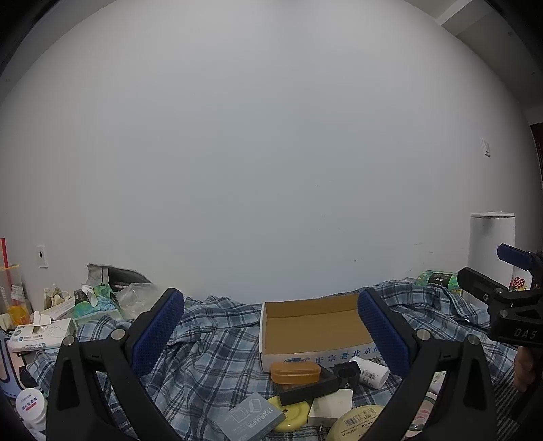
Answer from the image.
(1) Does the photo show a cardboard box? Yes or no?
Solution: Yes
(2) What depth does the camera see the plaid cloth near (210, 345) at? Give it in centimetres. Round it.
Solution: 31
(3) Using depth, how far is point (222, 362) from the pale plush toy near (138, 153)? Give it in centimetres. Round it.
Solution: No pale plush toy in view
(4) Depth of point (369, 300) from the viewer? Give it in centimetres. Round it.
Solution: 9
